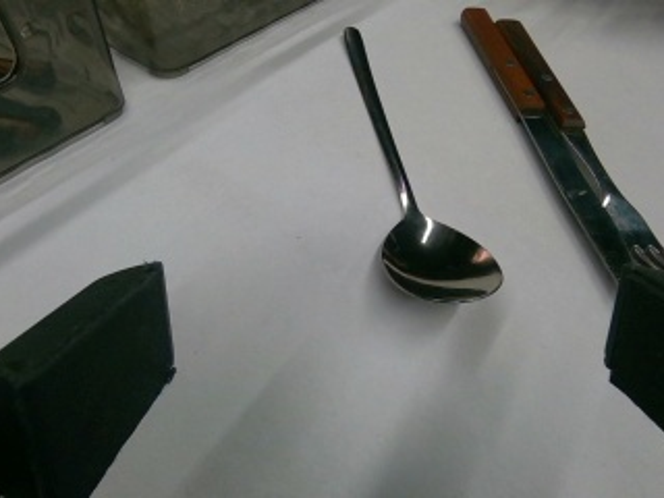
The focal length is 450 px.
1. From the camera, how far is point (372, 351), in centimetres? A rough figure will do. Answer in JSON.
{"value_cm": 14}
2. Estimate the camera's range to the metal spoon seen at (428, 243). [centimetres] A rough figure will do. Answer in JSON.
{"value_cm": 15}
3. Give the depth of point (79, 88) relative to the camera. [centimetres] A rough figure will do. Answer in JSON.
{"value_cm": 17}
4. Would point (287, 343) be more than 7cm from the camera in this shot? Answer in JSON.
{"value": true}
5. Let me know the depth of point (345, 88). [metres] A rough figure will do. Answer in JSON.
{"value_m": 0.22}
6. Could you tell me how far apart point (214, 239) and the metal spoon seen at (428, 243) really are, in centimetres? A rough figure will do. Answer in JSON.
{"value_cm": 7}
